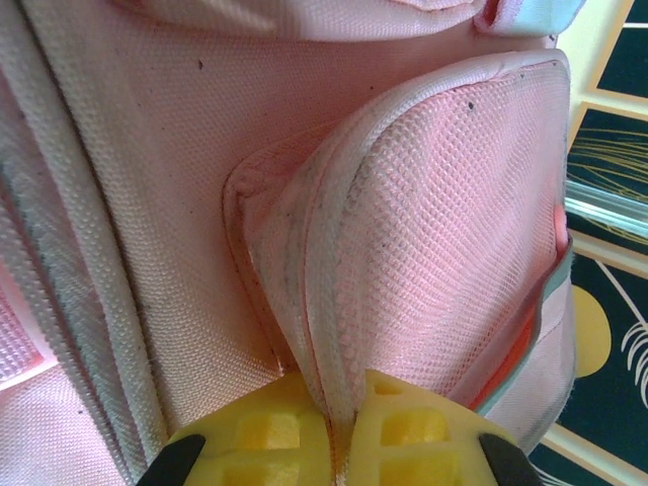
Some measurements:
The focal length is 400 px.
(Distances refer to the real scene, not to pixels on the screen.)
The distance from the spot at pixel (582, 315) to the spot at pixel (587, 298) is 35mm.
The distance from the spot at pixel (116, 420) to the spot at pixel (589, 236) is 900mm.
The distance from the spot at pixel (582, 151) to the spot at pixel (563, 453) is 525mm.
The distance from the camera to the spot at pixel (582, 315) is 741mm.
